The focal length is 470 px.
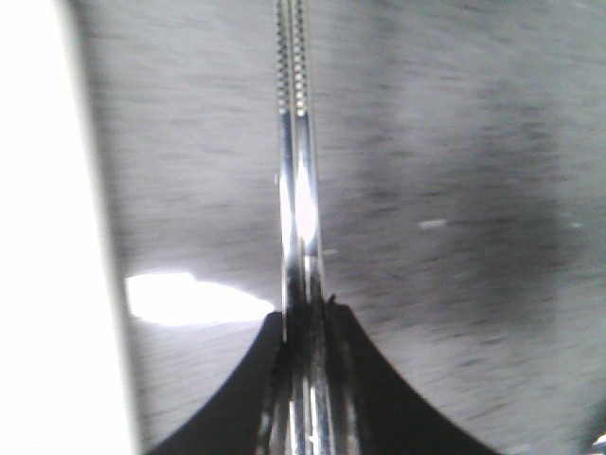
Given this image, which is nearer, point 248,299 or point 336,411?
point 336,411

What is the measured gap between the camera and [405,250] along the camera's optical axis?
168 mm

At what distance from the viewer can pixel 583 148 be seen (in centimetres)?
16.2

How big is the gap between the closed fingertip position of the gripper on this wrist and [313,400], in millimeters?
13

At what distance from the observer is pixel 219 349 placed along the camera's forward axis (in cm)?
17.5

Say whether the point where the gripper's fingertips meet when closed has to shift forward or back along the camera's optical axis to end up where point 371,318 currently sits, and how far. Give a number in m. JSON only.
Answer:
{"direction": "forward", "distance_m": 0.055}

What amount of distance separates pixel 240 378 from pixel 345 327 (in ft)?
0.092

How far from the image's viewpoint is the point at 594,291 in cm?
16.8

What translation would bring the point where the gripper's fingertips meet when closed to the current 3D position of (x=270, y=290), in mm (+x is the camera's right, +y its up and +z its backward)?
(-14, 5, -55)

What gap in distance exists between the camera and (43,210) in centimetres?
16.7

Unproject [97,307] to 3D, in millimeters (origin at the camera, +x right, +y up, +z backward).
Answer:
(-74, -33, -171)

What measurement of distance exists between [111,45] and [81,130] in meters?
0.031

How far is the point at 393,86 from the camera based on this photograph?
0.527 ft

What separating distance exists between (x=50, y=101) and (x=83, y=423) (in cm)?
11.8

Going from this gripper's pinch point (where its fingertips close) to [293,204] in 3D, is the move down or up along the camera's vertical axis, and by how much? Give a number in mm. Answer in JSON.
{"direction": "up", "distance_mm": 35}

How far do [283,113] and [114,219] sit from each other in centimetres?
9.0

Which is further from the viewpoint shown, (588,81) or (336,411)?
(588,81)

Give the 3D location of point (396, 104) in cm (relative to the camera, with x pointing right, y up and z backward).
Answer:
(3.3, 3.9, -16.1)

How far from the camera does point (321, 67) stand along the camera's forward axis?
160 millimetres

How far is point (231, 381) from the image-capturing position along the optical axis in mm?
82

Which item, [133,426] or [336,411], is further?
[133,426]

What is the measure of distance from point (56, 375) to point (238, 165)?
104mm

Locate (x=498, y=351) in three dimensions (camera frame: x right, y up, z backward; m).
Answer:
(0.072, -0.049, -0.171)

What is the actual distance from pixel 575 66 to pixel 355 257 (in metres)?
0.098

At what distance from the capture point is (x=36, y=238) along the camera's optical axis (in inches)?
6.64
